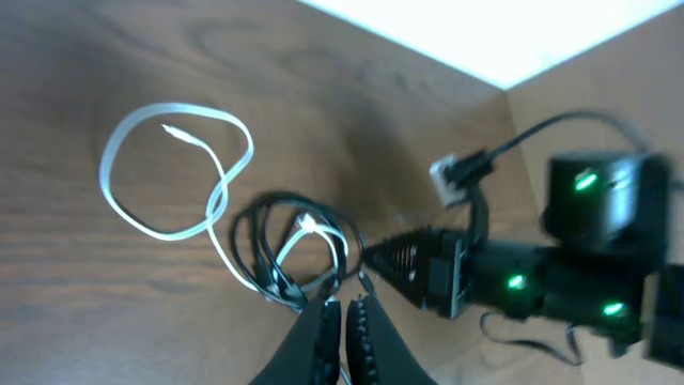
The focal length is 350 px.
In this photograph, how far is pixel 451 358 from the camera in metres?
0.494

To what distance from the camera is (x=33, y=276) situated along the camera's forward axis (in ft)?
0.748

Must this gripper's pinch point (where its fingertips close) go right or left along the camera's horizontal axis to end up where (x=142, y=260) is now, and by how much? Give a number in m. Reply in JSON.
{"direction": "left", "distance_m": 0.158}

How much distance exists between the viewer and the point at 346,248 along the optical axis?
1.349 feet

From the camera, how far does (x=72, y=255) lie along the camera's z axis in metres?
0.244

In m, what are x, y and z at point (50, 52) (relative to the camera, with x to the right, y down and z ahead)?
(-0.227, -0.108, 0.265)

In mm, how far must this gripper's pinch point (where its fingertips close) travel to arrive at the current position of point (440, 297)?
189

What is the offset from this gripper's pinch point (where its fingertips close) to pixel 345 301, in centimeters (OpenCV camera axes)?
(0.2, 8.9, 29.9)

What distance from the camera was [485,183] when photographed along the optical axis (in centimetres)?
70.4

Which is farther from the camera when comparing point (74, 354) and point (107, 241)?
point (107, 241)

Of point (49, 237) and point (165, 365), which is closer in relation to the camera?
point (49, 237)

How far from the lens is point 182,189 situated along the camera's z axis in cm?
30.5

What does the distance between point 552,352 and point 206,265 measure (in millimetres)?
739

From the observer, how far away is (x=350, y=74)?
1.643ft

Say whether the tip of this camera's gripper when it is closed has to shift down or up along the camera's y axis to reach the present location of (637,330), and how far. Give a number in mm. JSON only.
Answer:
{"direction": "down", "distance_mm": 53}

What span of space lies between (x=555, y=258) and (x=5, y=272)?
14.51 inches

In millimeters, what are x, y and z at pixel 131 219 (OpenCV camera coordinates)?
(-169, 21, 274)

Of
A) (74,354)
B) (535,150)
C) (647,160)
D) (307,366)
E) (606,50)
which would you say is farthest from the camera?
(535,150)

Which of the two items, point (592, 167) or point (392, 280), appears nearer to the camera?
point (592, 167)

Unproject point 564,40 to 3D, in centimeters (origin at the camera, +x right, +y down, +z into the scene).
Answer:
(47.0, -32.6, 73.3)

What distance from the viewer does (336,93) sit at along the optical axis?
471 millimetres

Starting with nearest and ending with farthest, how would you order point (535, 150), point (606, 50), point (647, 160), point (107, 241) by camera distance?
point (647, 160)
point (107, 241)
point (606, 50)
point (535, 150)

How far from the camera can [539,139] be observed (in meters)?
0.850

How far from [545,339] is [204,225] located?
72.4 cm

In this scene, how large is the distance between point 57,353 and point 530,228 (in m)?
0.845

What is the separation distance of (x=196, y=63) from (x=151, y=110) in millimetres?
73

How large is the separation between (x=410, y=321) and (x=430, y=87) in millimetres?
422
